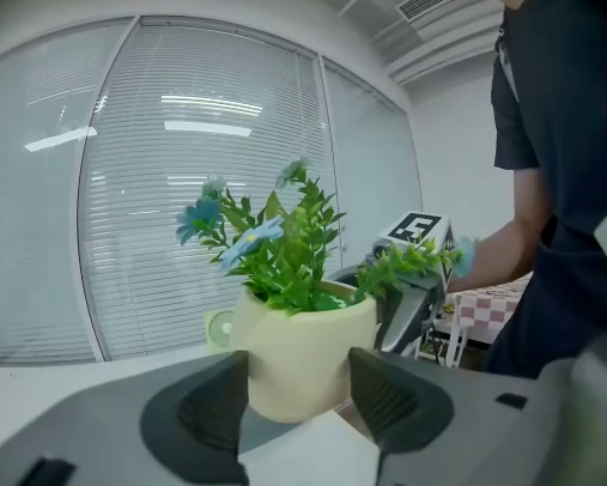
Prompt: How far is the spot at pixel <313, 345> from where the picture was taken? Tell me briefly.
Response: About 79 mm.

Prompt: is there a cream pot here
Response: Yes

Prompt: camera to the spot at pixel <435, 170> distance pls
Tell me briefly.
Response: 1098 mm, roughly.

